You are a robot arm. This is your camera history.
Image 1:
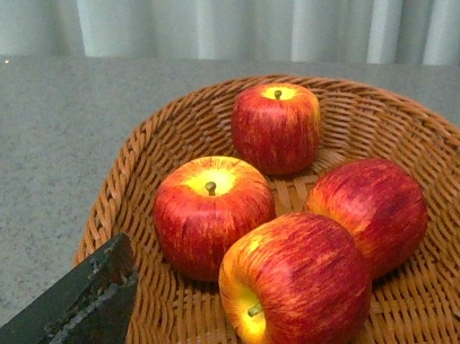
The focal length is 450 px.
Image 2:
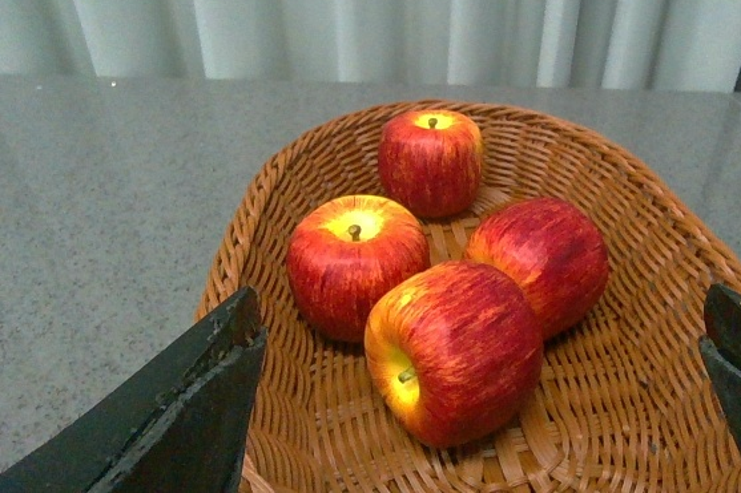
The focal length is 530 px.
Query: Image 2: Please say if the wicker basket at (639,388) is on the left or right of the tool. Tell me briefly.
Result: Right, as far as I can tell.
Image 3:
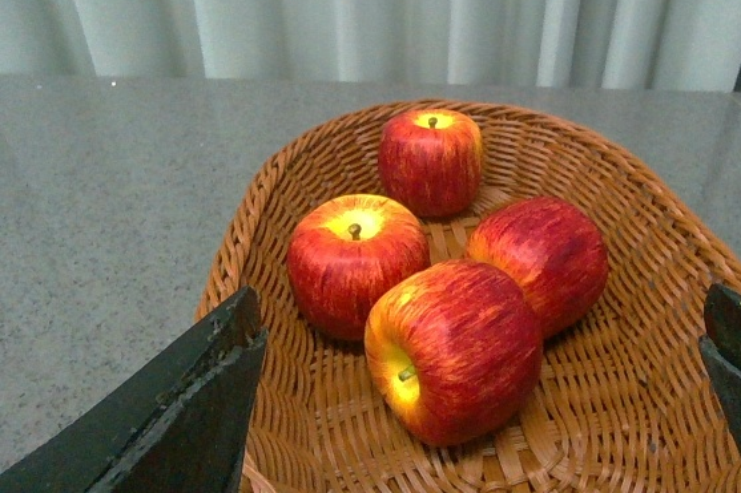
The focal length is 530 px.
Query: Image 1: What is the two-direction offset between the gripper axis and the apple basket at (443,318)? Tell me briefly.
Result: 8.6 cm right and 14.0 cm down should do it.
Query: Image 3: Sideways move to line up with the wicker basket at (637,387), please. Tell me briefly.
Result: Close to 9.1 cm right.
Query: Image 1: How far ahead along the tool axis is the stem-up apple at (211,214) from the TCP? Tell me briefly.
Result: It's 10.8 cm.
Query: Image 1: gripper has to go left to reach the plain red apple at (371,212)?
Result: No.
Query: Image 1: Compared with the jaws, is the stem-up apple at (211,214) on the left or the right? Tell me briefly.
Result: From what I can see, left.
